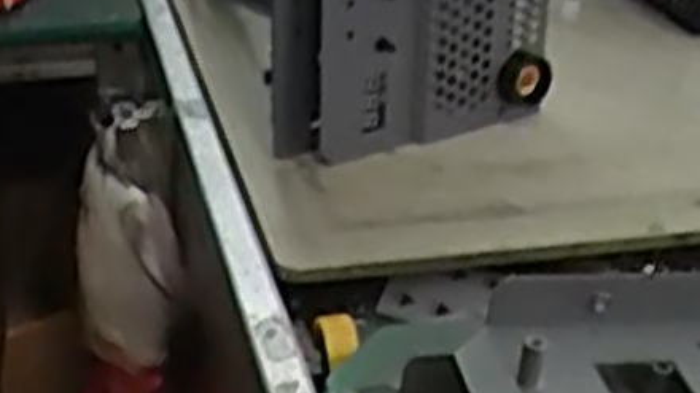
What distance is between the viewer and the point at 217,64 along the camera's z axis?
3.380ft

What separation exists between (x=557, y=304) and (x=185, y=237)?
0.635 m

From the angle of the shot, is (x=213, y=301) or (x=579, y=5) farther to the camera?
(x=579, y=5)

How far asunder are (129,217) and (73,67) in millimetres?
275

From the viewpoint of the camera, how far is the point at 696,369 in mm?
302

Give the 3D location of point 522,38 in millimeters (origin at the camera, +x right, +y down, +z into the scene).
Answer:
(127, -116, 939)

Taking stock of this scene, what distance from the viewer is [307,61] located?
0.827 meters

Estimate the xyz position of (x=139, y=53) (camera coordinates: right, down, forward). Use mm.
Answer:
(-191, -130, 1166)

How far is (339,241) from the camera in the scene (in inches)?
28.76

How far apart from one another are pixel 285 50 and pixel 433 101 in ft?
0.369

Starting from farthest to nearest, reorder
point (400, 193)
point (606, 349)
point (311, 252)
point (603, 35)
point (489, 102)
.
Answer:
point (603, 35), point (489, 102), point (400, 193), point (311, 252), point (606, 349)

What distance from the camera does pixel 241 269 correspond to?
27.79 inches

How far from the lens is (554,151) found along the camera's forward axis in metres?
0.858

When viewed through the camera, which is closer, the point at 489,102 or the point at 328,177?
the point at 328,177

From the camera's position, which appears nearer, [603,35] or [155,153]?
[155,153]

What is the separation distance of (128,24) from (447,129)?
0.389m

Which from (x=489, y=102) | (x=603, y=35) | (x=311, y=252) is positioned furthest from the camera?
(x=603, y=35)

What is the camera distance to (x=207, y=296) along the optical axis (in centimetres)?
91.6

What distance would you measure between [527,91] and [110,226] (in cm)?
31.8

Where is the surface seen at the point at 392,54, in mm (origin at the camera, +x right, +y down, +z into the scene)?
(28, -93, 840)

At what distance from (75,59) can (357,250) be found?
1.674 ft

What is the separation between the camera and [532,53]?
2.976 feet

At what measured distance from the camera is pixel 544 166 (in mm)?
842
